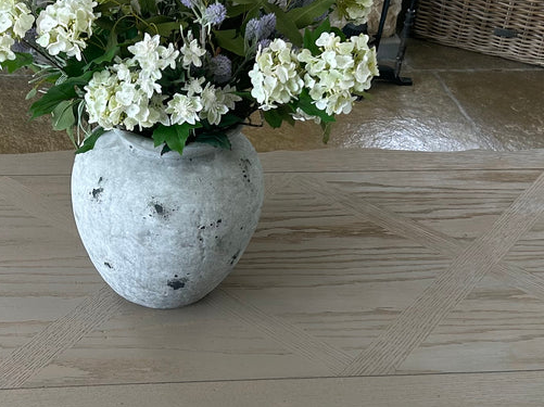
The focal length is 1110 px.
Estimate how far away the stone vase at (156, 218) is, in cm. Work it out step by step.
Edges: (71, 199), (263, 199)
Physical size ≈ 25.8 cm
Apparent size = 263 − 71 = 192 px
Distance from the camera = focal length × physical size / apparent size = 1110 × 25.8 / 192 = 149.2 cm
